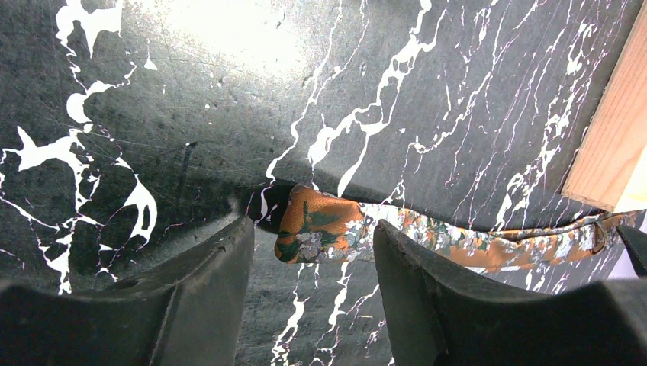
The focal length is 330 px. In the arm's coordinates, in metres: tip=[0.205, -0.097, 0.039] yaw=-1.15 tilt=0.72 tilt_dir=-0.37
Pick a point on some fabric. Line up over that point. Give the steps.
Fabric: pixel (329, 223)
Where the gripper would land: (308, 222)
Gap right in the picture ~ 0.010 m
Gap up in the picture ~ -0.002 m
Picture right, in the arm's axes = (cos(yaw), sin(yaw)) = (cos(-1.15), sin(-1.15)) = (0.408, -0.913)
Picture up, in the arm's axes = (-sin(yaw), cos(yaw)) = (0.913, 0.408)
Move = gap right * picture right + gap up * picture up = 0.010 * (0.408, -0.913) + (-0.002) * (0.913, 0.408) = (0.002, -0.010) m
Goal = tip + move = (0.205, -0.097) + (0.002, -0.010) = (0.207, -0.107) m
Distance to move = sqrt(0.002**2 + (-0.010)**2) = 0.010 m
Lined up to begin with (within 0.02 m)? 0.010 < 0.02, so yes
